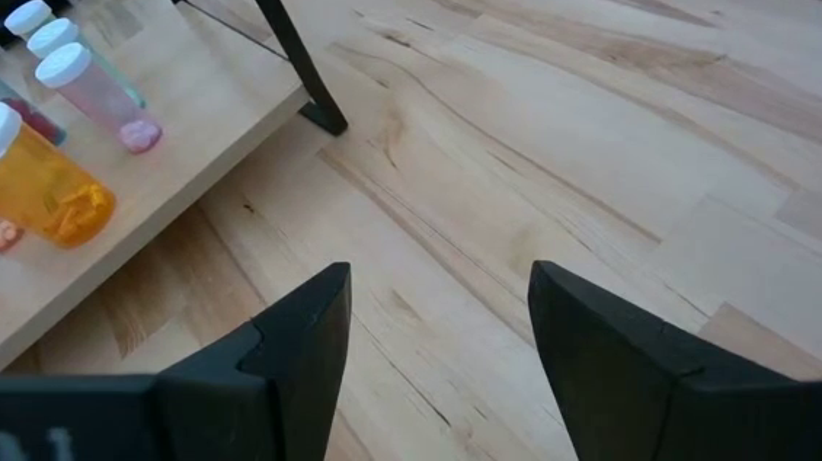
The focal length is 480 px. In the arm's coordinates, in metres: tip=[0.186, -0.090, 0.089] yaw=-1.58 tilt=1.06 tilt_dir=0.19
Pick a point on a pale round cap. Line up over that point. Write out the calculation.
Pale round cap: at (58, 32)
Where the gripper would land: (506, 401)
Offset right in the image ≈ -0.202 m
Offset up in the image ≈ 0.177 m
Image right, in the arm's axes = (cos(yaw), sin(yaw)) = (cos(-1.58), sin(-1.58)) = (-0.009, -1.000)
Image up, in the arm's axes = (-sin(yaw), cos(yaw)) = (1.000, -0.009)
Move = offset right × image right + offset up × image up = -0.202 × (-0.009, -1.000) + 0.177 × (1.000, -0.009) = (0.179, 0.200) m
New position = tip + move = (0.186, -0.090) + (0.179, 0.200) = (0.365, 0.110) m
Distance to move = √(0.179² + 0.200²) = 0.268 m
Lined up before the move (within 0.02 m)? 0.268 ≥ 0.02, so no
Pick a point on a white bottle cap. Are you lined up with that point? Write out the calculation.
White bottle cap: at (64, 66)
Where the gripper would land: (506, 401)
Offset right in the image ≈ -0.182 m
Offset up in the image ≈ 0.144 m
Image right, in the arm's axes = (cos(yaw), sin(yaw)) = (cos(-1.58), sin(-1.58)) = (-0.009, -1.000)
Image up, in the arm's axes = (-sin(yaw), cos(yaw)) = (1.000, -0.009)
Move = offset right × image right + offset up × image up = -0.182 × (-0.009, -1.000) + 0.144 × (1.000, -0.009) = (0.146, 0.181) m
New position = tip + move = (0.186, -0.090) + (0.146, 0.181) = (0.332, 0.091) m
Distance to move = √(0.146² + 0.181²) = 0.233 m
Lined up (within 0.02 m)? 0.233 ≥ 0.02, so no
